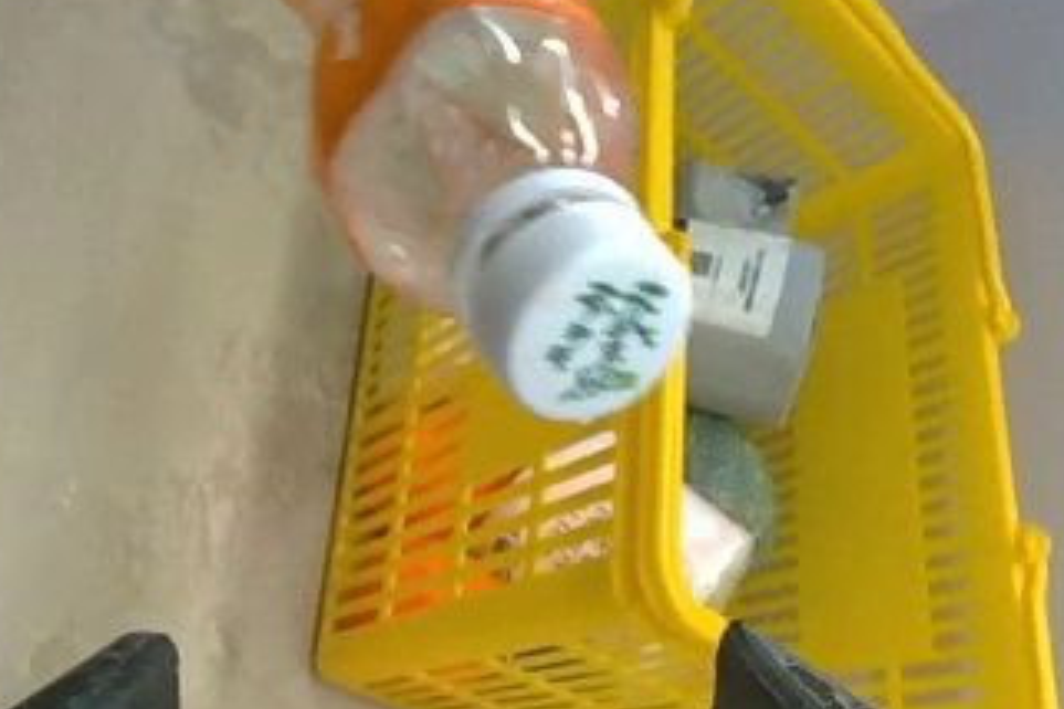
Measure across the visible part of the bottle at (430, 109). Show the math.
Real size ~ 5.0 cm
Opposite edges: (313, 146), (614, 52)
Apparent size = sqrt((614 - 313)**2 + (146 - 52)**2) = 315 px
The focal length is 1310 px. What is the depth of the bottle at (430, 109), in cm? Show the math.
Distance from the camera = focal length * real size / apparent size = 1310 * 5.0 / 315 = 20.8 cm
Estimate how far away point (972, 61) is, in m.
0.86
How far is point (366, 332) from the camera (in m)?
0.72
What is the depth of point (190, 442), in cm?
62.3
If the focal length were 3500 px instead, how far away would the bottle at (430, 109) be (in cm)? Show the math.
Distance from the camera = focal length * real size / apparent size = 3500 * 5.0 / 315 = 55.6 cm
